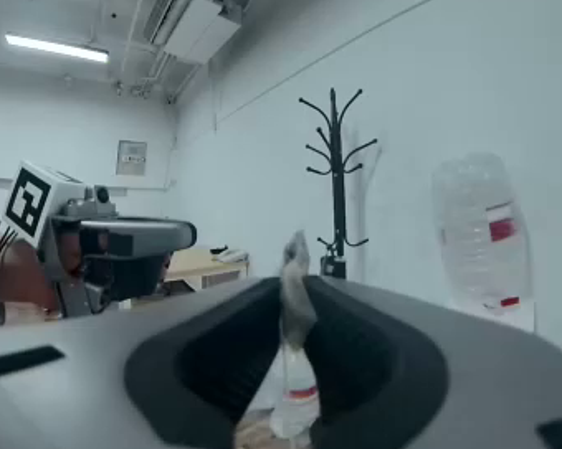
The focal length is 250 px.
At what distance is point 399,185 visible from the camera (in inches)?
44.26

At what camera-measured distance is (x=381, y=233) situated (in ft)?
4.024

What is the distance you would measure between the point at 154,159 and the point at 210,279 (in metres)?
2.484

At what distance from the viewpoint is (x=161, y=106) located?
152.10 inches

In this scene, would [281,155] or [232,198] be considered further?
[232,198]

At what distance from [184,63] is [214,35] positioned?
4.051 ft

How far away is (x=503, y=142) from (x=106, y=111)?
471.2 cm

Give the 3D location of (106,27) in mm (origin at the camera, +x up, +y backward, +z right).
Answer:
(2398, -2204, -2363)

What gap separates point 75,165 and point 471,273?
4513 millimetres

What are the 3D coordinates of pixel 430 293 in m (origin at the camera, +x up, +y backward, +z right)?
(-0.334, -1.048, 0.653)

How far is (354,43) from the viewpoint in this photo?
1193 mm

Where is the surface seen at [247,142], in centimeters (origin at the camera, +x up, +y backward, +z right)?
(72.8, -216.6, -31.2)

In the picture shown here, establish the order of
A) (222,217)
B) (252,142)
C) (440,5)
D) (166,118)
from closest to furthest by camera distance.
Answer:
(440,5) → (252,142) → (222,217) → (166,118)

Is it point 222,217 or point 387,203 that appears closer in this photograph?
point 387,203

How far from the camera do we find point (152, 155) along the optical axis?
3.898m

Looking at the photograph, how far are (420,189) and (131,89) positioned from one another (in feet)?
14.714

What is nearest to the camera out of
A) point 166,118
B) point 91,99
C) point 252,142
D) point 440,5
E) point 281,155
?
point 440,5

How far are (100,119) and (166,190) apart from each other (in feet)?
5.296

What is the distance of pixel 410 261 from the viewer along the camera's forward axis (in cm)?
111.6

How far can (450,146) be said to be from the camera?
0.909 meters

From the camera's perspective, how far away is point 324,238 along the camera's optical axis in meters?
1.523

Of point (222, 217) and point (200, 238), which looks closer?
point (222, 217)

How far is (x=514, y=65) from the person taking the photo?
62.5 centimetres
